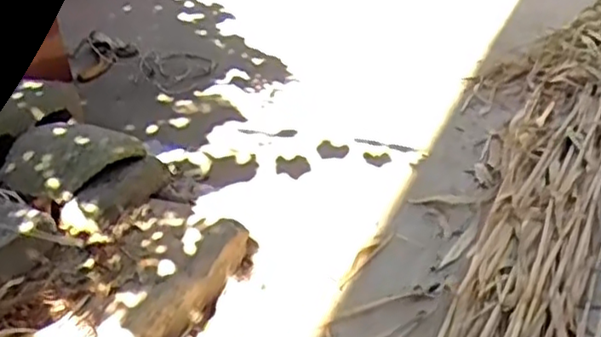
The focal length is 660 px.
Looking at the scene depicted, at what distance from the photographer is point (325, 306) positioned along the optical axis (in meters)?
1.30

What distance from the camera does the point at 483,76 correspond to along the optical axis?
239.7 cm

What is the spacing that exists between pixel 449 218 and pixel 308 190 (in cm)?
37.2

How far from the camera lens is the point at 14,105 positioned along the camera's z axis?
1.62m

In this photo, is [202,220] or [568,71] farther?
[568,71]

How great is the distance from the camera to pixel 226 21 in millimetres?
2870

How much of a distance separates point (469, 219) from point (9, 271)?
0.97m

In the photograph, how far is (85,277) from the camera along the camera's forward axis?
1.25 m

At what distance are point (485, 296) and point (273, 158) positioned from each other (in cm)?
83.6

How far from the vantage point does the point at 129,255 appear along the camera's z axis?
1335mm

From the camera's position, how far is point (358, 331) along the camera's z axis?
1217 millimetres

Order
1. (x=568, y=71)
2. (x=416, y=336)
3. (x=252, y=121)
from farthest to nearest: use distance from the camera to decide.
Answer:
(x=252, y=121) → (x=568, y=71) → (x=416, y=336)

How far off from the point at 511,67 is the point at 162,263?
1.62 meters

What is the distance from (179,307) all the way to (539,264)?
66.6 cm

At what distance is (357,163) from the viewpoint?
1.85 meters

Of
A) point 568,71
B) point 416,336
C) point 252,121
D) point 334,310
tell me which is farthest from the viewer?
point 252,121

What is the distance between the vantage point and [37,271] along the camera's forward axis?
1310mm

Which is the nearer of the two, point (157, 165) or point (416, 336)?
point (416, 336)

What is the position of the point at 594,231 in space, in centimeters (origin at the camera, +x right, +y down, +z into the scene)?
(59.4, 12.6, 131.6)

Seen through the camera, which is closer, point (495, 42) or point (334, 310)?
point (334, 310)

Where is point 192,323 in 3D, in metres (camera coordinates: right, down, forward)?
(-0.209, 0.301, 1.282)

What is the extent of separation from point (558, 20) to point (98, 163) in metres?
2.00

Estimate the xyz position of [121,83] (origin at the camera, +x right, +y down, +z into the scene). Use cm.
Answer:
(-61.1, -28.9, 225.7)
